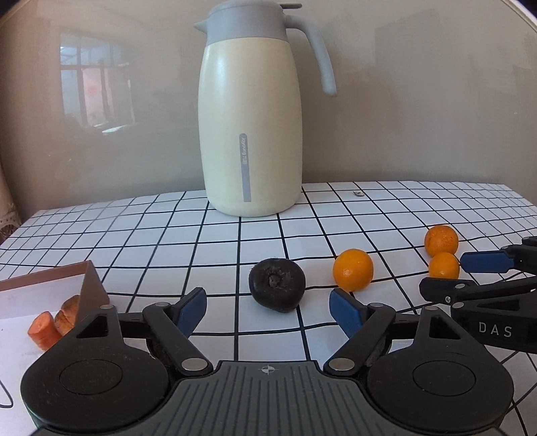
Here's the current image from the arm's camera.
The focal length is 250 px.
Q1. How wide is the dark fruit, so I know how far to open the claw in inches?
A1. 1.7 inches

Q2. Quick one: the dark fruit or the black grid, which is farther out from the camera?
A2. The black grid

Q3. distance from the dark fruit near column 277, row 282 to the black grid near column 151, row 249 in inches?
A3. 6.2 inches

